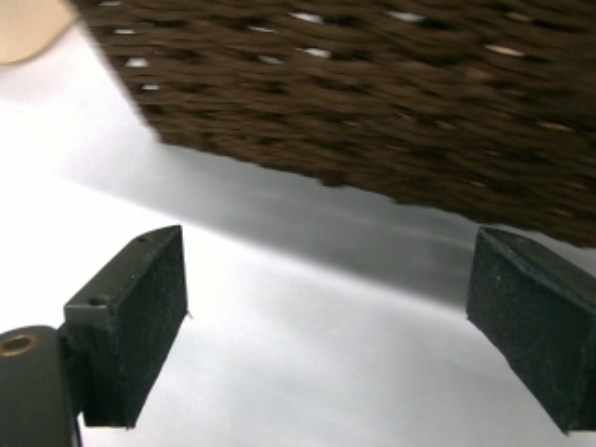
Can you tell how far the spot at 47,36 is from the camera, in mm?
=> 223 mm
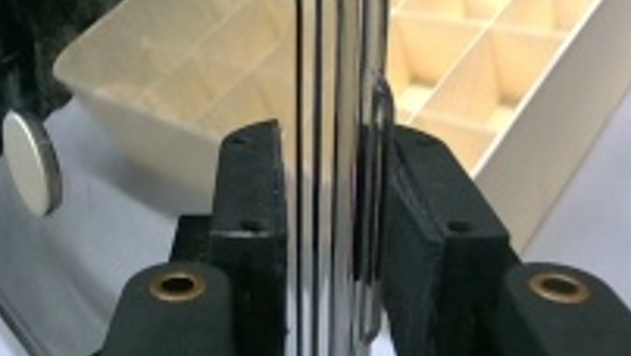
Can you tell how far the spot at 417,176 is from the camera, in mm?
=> 92 mm
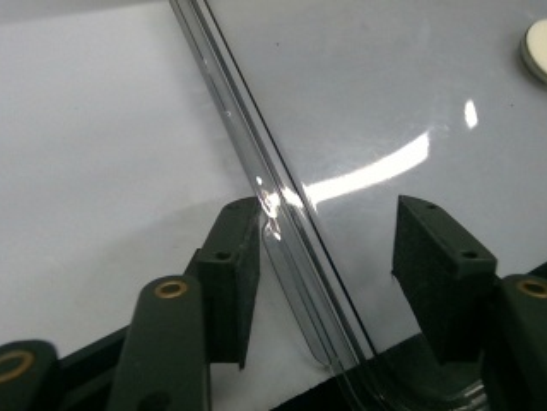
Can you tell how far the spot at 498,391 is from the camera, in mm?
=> 60 mm
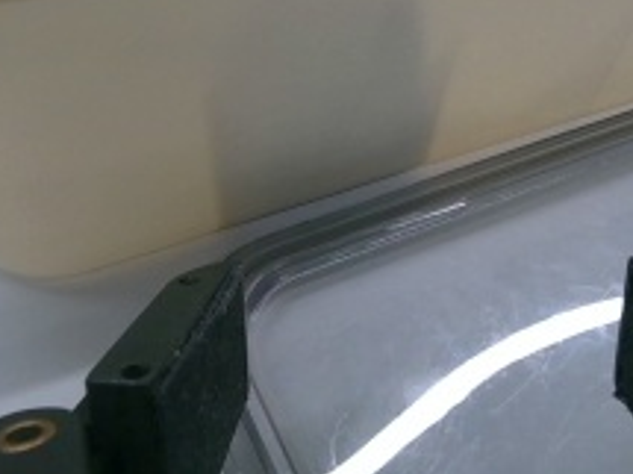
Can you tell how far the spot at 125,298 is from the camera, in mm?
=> 151 mm
